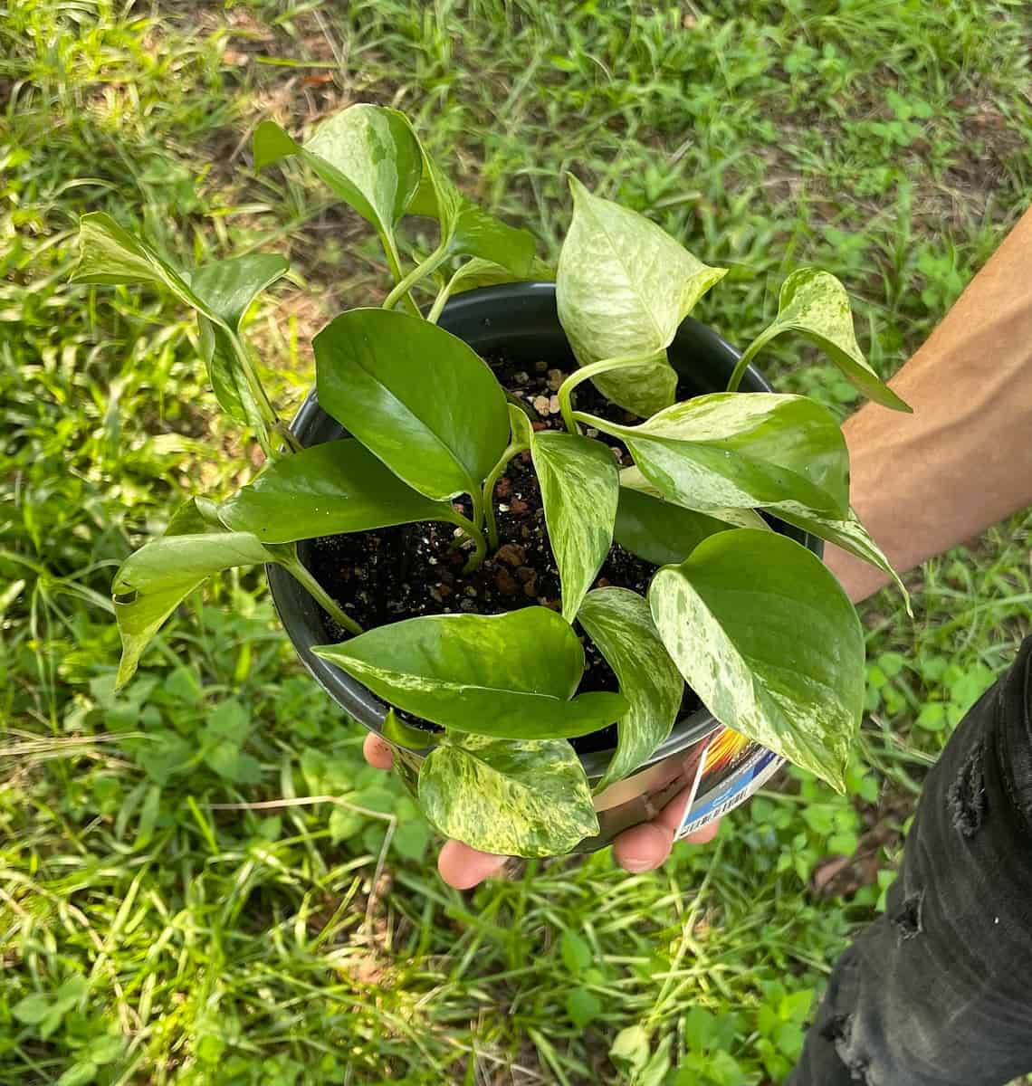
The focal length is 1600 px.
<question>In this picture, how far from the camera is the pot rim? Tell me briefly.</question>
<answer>In camera coordinates, the pot rim has a depth of 51.2 centimeters.</answer>
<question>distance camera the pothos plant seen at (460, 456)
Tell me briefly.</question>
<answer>The distance from the camera to the pothos plant seen at (460, 456) is 44.9 centimeters.</answer>
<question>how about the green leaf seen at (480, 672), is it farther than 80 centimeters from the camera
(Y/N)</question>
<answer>N</answer>
